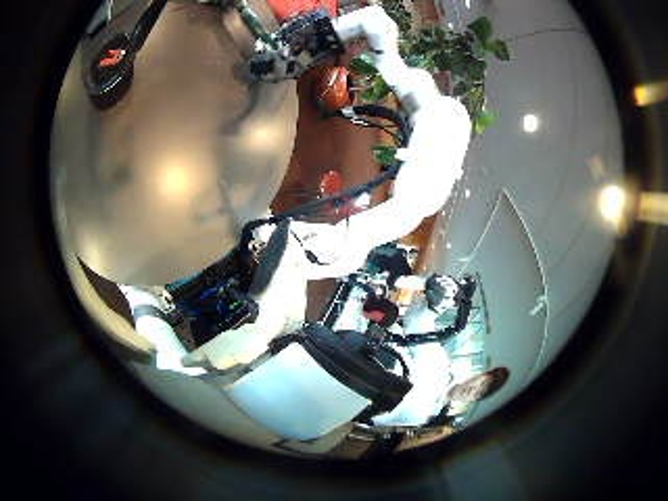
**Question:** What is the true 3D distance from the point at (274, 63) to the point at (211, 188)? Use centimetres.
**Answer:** About 34 centimeters

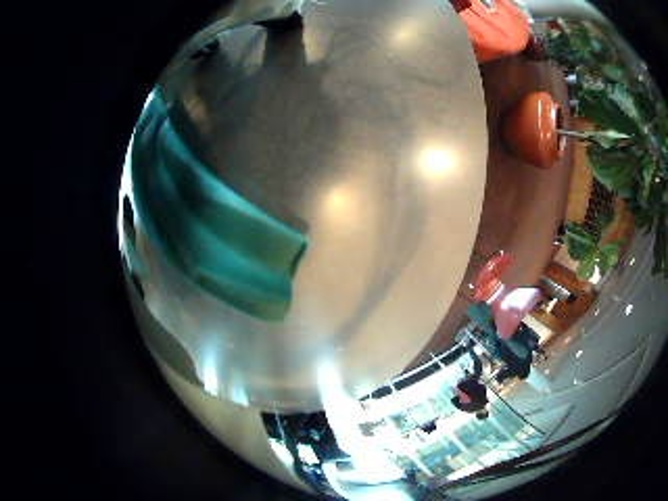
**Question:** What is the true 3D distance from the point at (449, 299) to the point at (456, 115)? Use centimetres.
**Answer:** About 14 centimeters

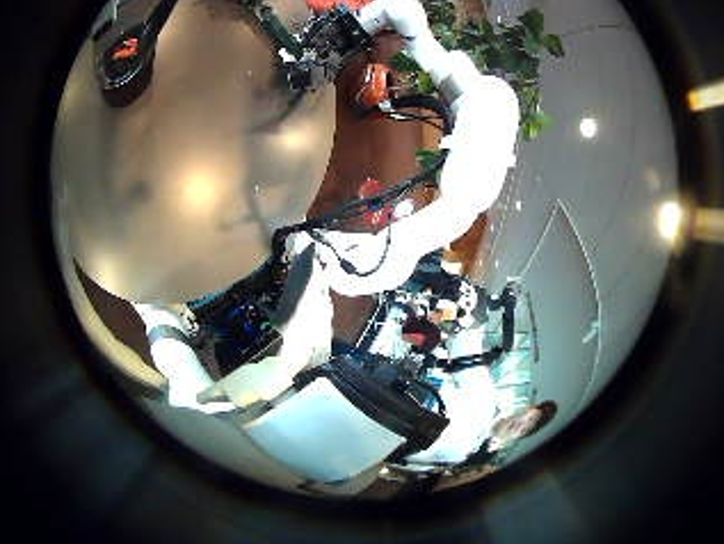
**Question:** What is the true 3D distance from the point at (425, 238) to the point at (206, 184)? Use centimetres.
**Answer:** About 42 centimeters

